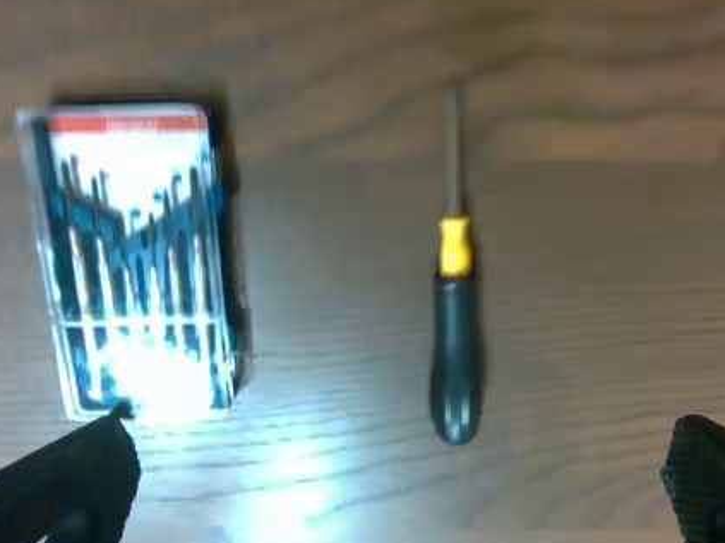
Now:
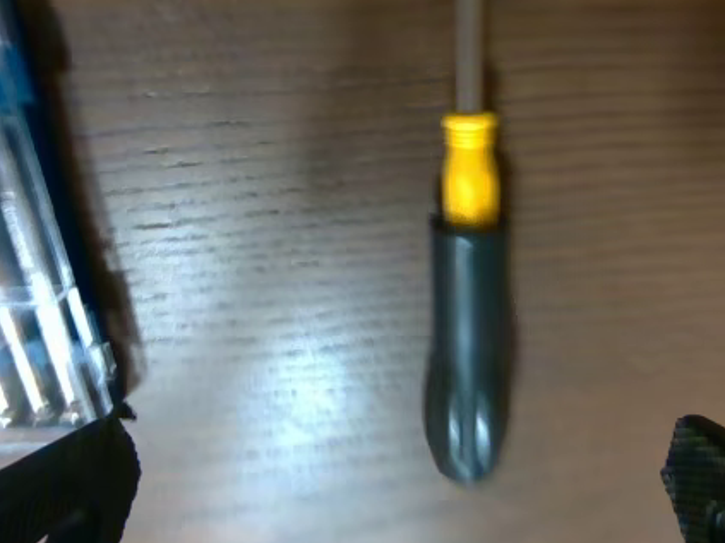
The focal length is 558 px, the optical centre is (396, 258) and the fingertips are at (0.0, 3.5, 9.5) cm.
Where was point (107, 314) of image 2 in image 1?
[237, 333]
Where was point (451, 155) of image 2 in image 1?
[444, 238]
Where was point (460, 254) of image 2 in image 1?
[449, 295]
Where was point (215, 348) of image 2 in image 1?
[298, 358]
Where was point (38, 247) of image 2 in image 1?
[205, 290]
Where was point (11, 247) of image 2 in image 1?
[191, 290]
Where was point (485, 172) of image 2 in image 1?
[462, 247]
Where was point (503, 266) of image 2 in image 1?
[475, 303]
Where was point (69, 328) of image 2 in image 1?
[214, 341]
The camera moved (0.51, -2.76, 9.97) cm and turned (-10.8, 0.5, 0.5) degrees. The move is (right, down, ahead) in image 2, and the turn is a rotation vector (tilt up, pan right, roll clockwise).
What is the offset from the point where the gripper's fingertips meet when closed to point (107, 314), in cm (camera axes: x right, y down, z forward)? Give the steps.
Same point in image 1: (237, 333)
Lens distortion: small
With the camera's turn undone = (237, 333) rotated by (10.8, -0.5, -0.5) degrees = (233, 229)
Disparity in x = 233 − 107 = 126 px
Pixels from centre = 233 − 396 = -163 px
Depth = (focal length × move right − pixels from centre × move ahead) / disparity = (558 × 0.51 − (-163) × 9.97) / 126 = (284.58 − (-1625.11)) / 126 = 1909.69 / 126 = 15.2 cm
Right of the camera = (x − centre x) × depth / focal length = (107 − 396) × 15.2 / 558 = -7.9 cm
Down from the camera = (y − centre y) × depth / focal length = (314 − 258) × 15.2 / 558 = 1.5 cm
From the fingertips = (right, down, depth) − fingertips = (-7.9, 1.5, 15.2) − (0.0, 3.5, 9.5) = (-7.9, -2.0, 5.7) cm
If I closed now, would that point be between the fingertips? no
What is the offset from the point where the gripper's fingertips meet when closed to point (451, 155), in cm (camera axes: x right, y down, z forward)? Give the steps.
Same point in image 1: (444, 238)
Lens distortion: small, but the point shifts too little to triangulate reliably
Estimated depth ≈ 12.3 cm
Right of the camera = (x − centre x) × depth / focal length = (451 − 396) × 12.3 / 558 = 1.2 cm
Down from the camera = (y − centre y) × depth / focal length = (155 − 258) × 12.3 / 558 = -2.3 cm
From the fingertips = (right, down, depth) − fingertips = (1.2, -2.3, 12.3) − (0.0, 3.5, 9.5) = (1.2, -5.8, 2.8) cm
If I closed now, would that point be between the fingertips? no
